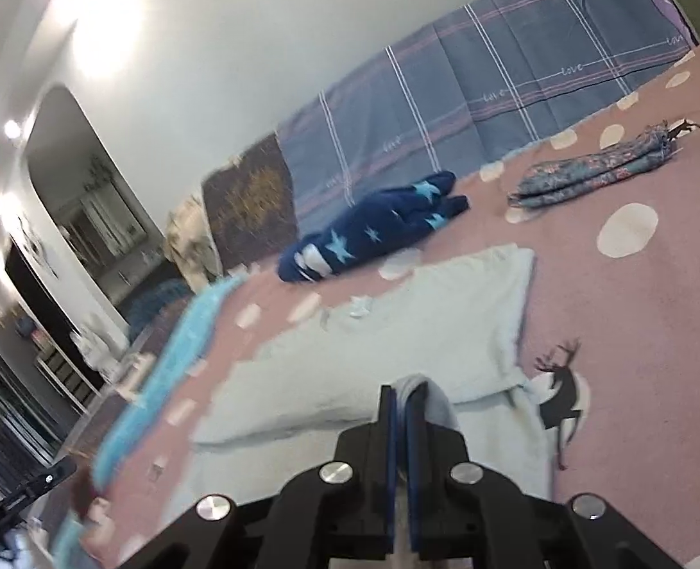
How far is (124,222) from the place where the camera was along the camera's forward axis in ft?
12.551

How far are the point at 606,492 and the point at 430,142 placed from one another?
3.577ft

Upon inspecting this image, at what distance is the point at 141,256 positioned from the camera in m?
3.798

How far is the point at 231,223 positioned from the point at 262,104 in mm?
512

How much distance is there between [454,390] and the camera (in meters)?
0.293

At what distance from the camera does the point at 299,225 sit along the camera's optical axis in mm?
1391

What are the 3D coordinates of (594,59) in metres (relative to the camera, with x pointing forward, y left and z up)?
(0.814, -0.657, 0.644)

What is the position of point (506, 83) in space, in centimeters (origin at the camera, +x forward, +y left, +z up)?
(96.4, -43.1, 58.3)

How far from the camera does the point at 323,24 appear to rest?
1.275 meters

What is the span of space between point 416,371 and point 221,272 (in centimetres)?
143.5

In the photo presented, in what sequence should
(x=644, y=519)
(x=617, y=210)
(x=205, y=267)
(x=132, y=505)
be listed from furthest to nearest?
(x=205, y=267) > (x=132, y=505) > (x=617, y=210) > (x=644, y=519)

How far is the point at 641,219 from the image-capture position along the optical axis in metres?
0.282

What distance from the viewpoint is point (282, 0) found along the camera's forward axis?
1.264 m

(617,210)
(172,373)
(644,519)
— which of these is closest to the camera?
(644,519)

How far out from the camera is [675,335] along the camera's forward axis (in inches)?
7.51

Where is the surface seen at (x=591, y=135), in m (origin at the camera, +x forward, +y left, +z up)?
(0.688, -0.505, 0.327)

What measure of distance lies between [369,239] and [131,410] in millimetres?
686

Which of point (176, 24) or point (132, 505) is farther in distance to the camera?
point (176, 24)

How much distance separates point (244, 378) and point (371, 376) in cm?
27.0

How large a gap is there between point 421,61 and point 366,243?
0.831 metres

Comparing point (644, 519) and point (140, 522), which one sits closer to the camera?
point (644, 519)

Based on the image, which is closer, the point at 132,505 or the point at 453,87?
the point at 132,505

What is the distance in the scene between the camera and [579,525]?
0.174 ft
